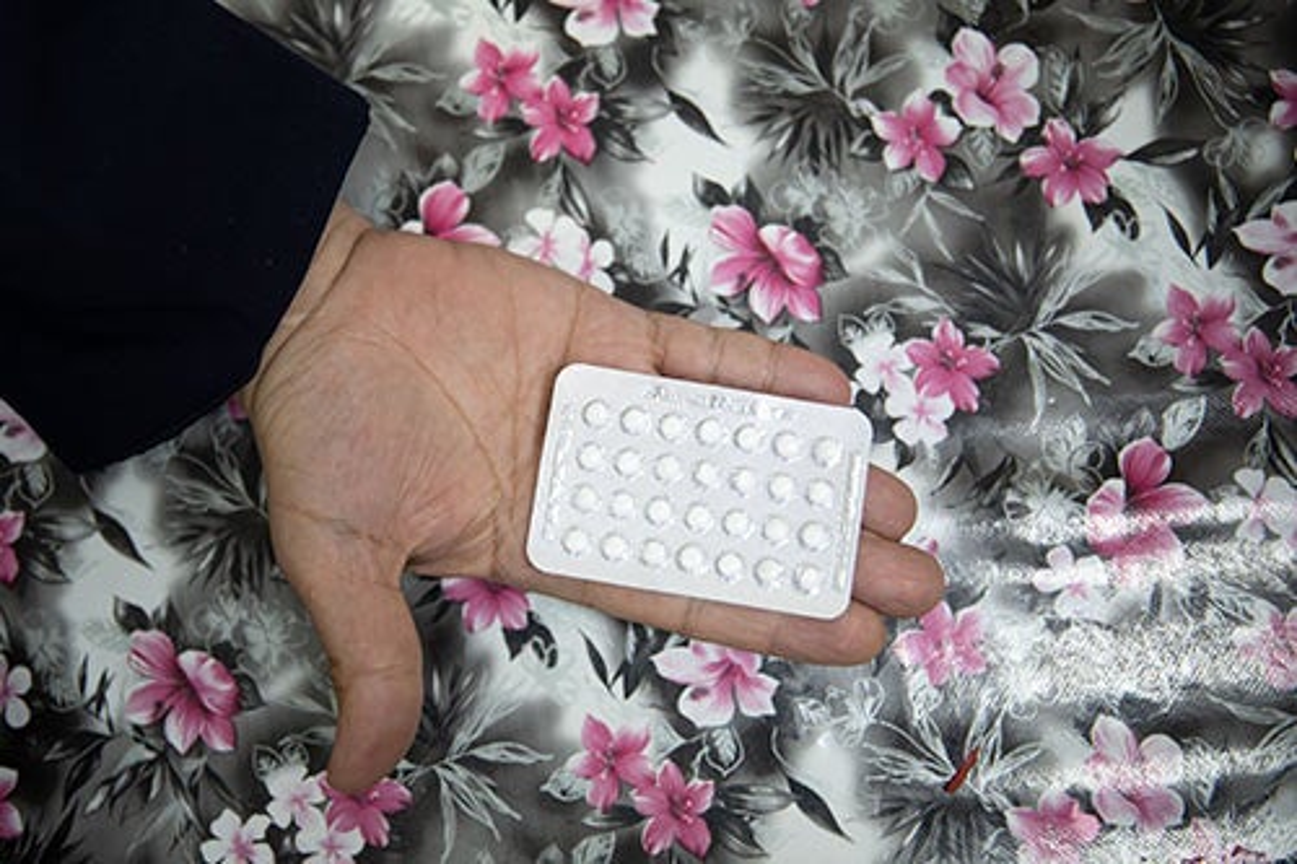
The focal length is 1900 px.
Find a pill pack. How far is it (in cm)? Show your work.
Pixel: (701, 491)
Edge pixels: (540, 463), (859, 520)
Size in the image = sqrt((859 - 540)^2 + (520 - 463)^2) = 324 px
Real size ≈ 7.8 cm
Distance = focal length * real size / size in the image = 1900 * 7.8 / 324 = 45.7 cm
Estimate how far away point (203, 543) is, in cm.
48.1
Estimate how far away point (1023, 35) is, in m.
0.505
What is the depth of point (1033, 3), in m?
0.506
